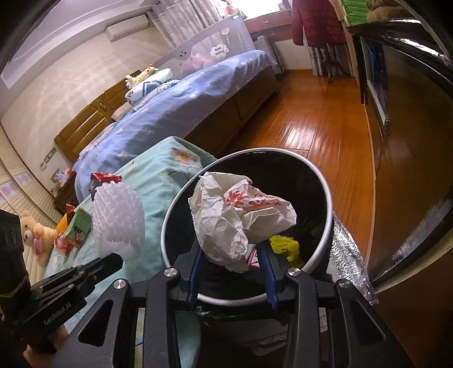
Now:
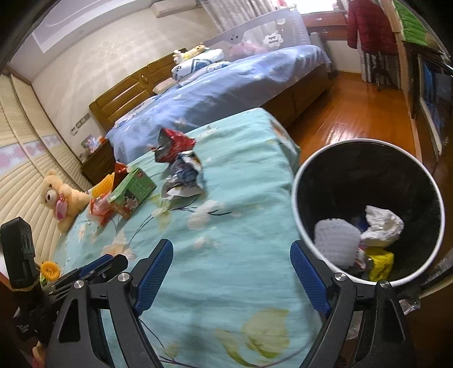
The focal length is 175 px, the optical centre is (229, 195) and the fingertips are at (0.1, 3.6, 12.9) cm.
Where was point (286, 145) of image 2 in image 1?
[184, 170]
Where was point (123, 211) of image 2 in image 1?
[75, 243]
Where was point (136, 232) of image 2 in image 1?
[83, 258]
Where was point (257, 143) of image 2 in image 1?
[151, 177]
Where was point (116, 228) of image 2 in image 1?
[74, 257]
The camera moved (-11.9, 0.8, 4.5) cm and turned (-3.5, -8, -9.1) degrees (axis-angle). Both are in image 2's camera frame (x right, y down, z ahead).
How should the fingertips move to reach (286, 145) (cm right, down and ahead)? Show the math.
In image 1: (184, 170)
Lens distortion: too large to triangulate
Depth by eye ≈ 25.8 cm
Right of the camera ≈ 9.0 cm
Down from the camera ≈ -7.9 cm
Offset = (right, down, depth) - fingertips = (9.0, -7.9, 25.8) - (0.1, 3.6, 12.9) = (8.9, -11.5, 12.9) cm
Is that point where the fingertips would close? no
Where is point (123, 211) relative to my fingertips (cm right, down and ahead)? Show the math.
In image 1: (75, 243)
Lens distortion: too large to triangulate
Depth by eye ≈ 24.3 cm
Right of the camera ≈ -17.1 cm
Down from the camera ≈ 2.7 cm
Offset = (right, down, depth) - fingertips = (-17.1, 2.7, 24.3) - (0.1, 3.6, 12.9) = (-17.2, -0.9, 11.4) cm
Is that point where the fingertips would close? no
